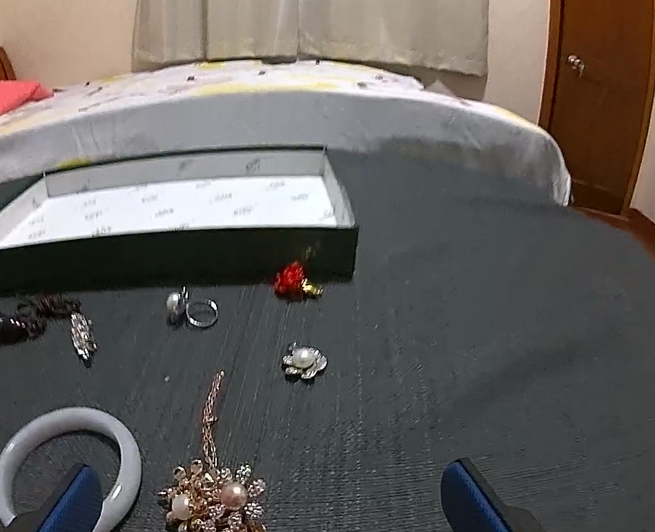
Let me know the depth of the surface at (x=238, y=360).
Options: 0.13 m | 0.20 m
0.20 m
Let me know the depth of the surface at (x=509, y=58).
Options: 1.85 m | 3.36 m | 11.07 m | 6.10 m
1.85 m
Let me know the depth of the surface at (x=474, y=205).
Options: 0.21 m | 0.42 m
0.42 m
